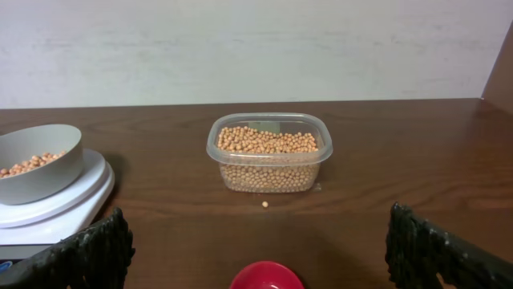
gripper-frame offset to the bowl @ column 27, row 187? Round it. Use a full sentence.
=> The fingertips will meet the bowl @ column 27, row 187 after a gripper-frame move of 9 inches to the left, 3 inches down and 6 inches forward.
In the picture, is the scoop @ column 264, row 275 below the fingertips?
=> Yes.
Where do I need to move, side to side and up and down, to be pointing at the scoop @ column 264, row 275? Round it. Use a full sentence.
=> To line the gripper up with the scoop @ column 264, row 275, it should move 0 inches to the right and 5 inches down.
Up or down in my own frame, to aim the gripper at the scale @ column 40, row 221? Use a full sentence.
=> For pointing at the scale @ column 40, row 221, the required vertical shift in the gripper's frame is down.
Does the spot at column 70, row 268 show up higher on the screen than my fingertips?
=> No.
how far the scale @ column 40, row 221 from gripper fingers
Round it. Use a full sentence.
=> The distance separating the scale from the fingertips is 12 inches.
